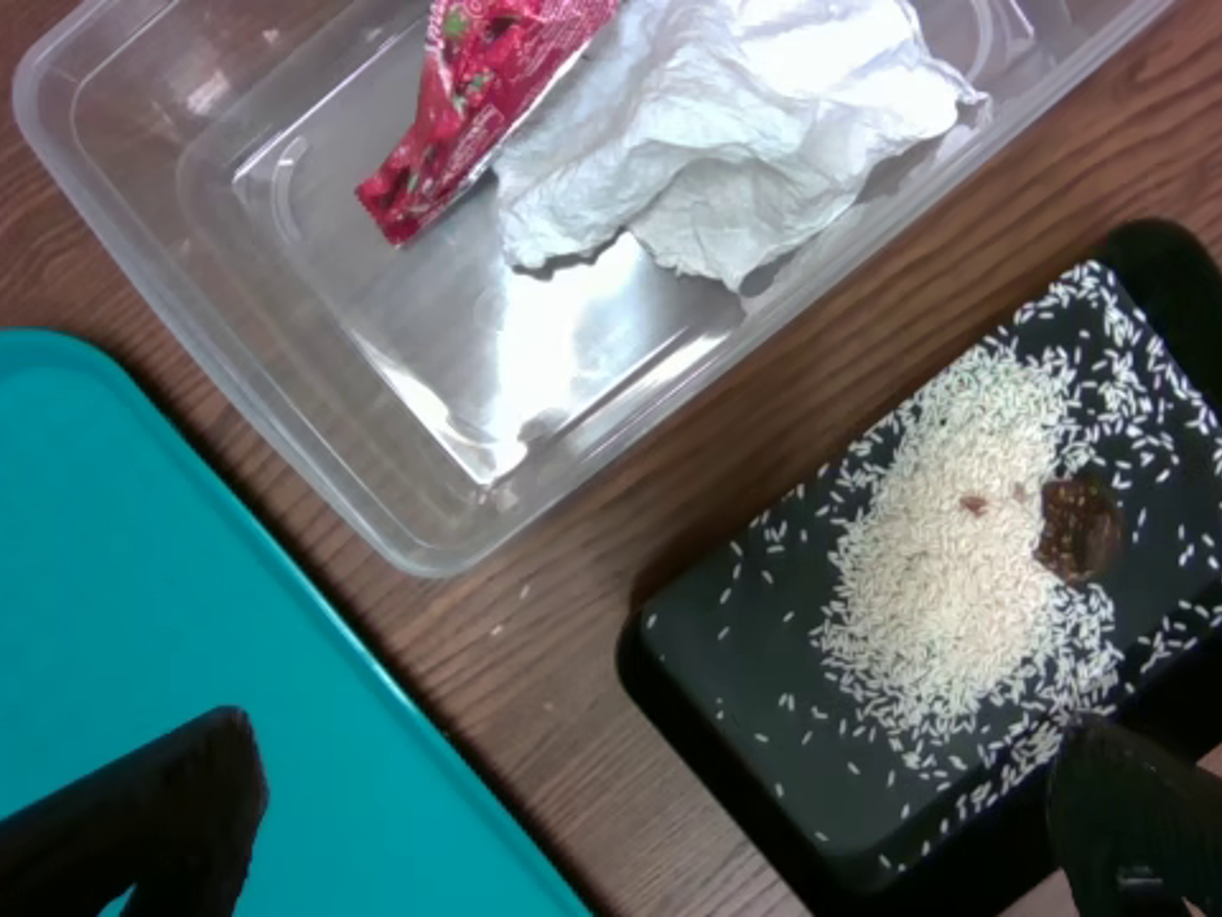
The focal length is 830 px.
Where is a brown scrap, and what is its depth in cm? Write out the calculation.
Pixel: (1073, 526)
Opposite edges: (1073, 584), (1087, 471)
Size in the image = sqrt((1087 - 1073)^2 + (584 - 471)^2) = 114 px
Physical size ≈ 4.8 cm
Depth = focal length * physical size / size in the image = 830 * 4.8 / 114 = 34.9 cm
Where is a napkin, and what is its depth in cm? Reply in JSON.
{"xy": [711, 128], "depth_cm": 26.8}
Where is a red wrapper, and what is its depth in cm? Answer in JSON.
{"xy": [469, 115], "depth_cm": 28.9}
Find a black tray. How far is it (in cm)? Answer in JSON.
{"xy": [1220, 434], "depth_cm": 34.8}
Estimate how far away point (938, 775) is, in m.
0.356
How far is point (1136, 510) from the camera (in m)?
0.349
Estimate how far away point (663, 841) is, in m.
0.356
